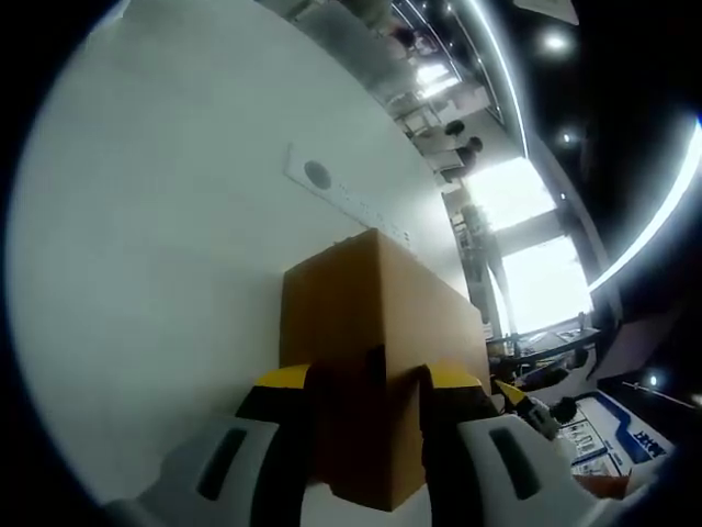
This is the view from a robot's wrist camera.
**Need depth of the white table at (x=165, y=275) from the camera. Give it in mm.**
108 mm

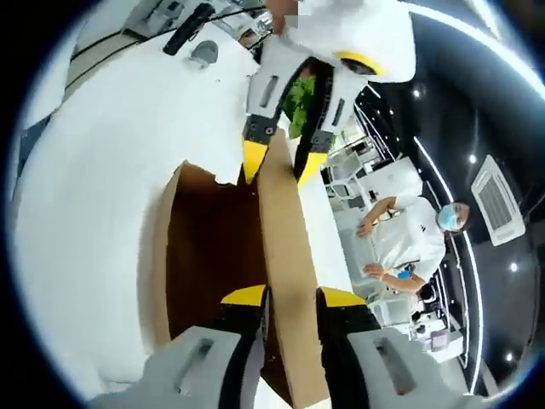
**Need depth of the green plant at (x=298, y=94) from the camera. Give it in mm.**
521 mm

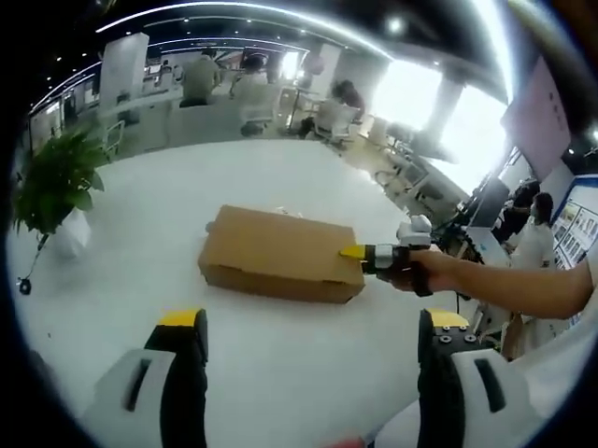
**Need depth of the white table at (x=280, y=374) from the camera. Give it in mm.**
267 mm

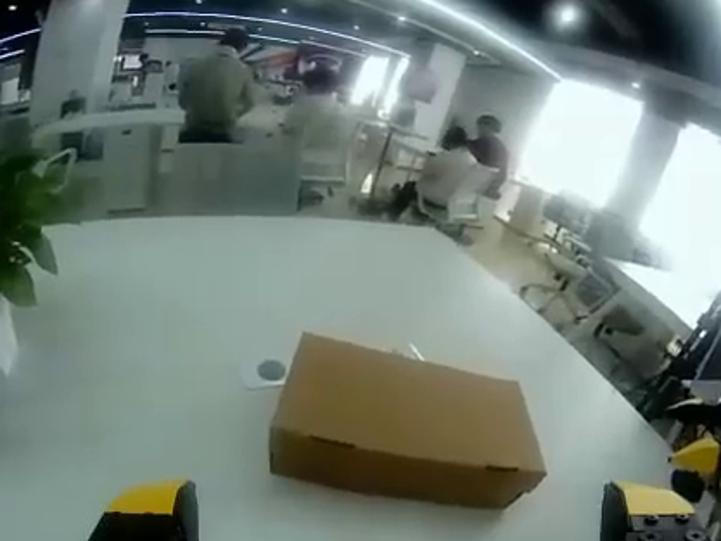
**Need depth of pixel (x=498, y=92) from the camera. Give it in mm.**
5098 mm

